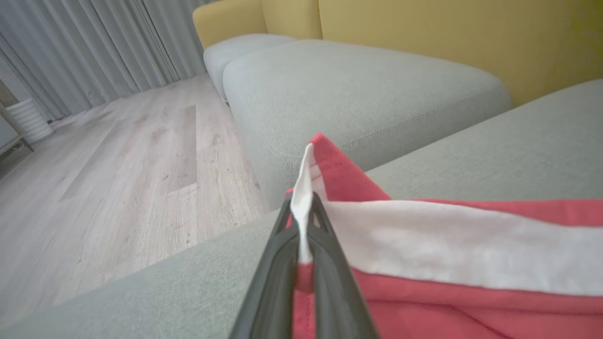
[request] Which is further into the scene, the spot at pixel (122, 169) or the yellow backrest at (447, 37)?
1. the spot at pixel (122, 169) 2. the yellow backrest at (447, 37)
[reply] 1.
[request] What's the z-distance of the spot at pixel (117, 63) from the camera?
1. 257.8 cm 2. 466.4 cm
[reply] 1.
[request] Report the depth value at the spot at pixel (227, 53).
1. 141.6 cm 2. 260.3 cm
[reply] 1.
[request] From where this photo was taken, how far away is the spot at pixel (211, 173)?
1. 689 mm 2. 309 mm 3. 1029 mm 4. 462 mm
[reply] 3.
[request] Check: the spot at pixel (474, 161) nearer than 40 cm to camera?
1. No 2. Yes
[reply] 2.
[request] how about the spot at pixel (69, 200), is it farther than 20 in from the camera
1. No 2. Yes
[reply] 2.
